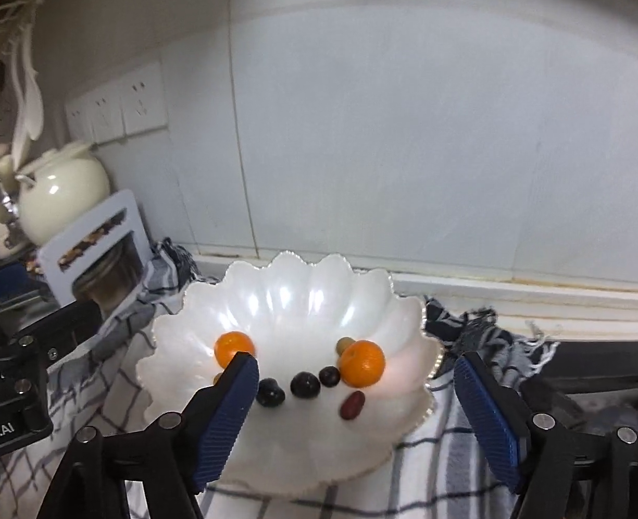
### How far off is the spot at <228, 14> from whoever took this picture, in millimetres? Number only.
273

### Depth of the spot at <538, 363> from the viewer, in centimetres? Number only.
27.9

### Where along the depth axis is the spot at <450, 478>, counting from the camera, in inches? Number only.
7.8

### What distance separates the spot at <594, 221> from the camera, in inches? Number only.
10.9

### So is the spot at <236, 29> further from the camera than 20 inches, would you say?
no

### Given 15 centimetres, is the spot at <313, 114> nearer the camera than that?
no

